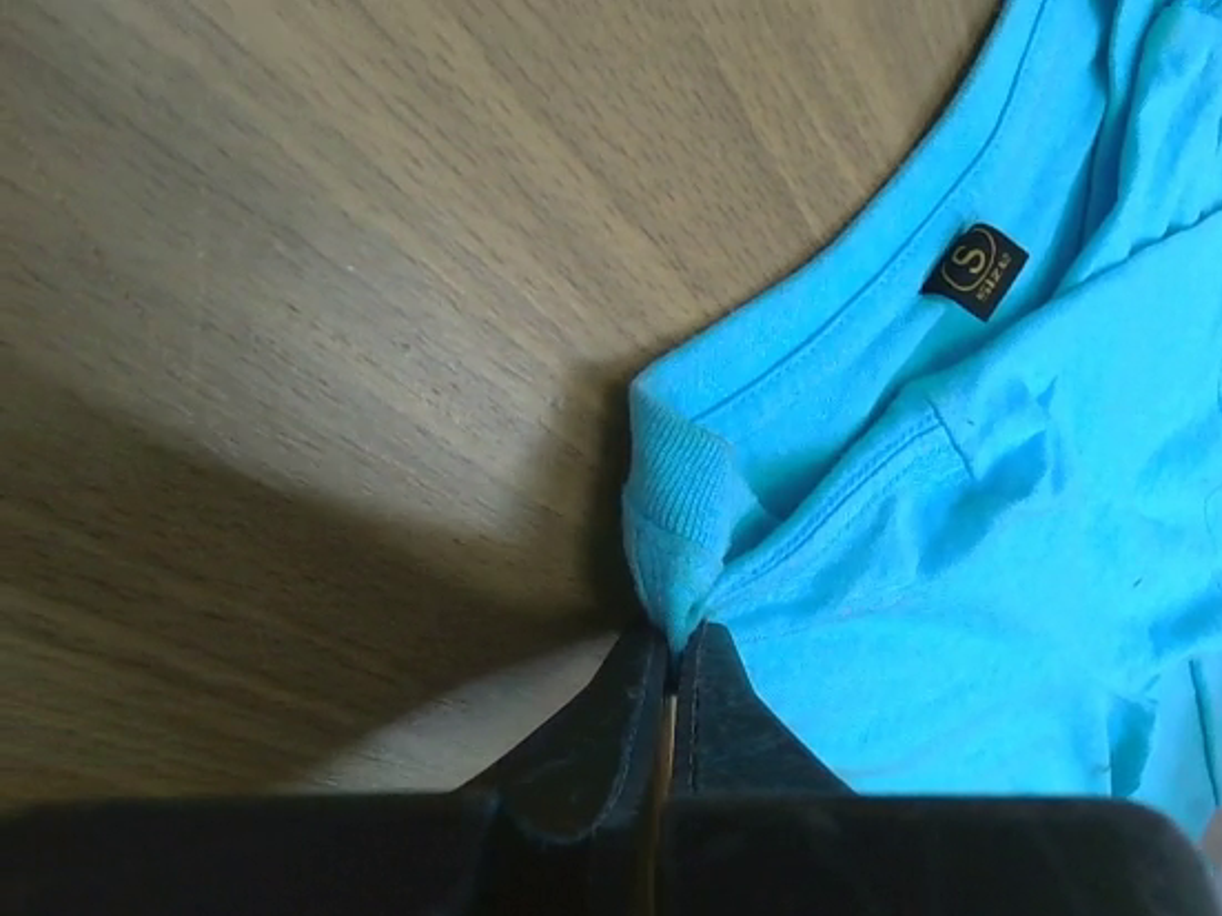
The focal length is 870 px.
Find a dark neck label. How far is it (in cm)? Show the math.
Position in the image: (974, 267)
Edge pixels: (954, 303), (1001, 233)
Size in pixels = sqrt((1001 - 954)^2 + (303 - 233)^2) = 84 px
True size: about 1.8 cm
Depth = focal length * true size / size in pixels = 870 * 1.8 / 84 = 18.6 cm
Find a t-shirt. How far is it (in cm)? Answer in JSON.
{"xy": [999, 553], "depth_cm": 22.1}
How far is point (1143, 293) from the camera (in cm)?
22.8
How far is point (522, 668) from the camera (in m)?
0.14
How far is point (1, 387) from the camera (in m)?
0.09
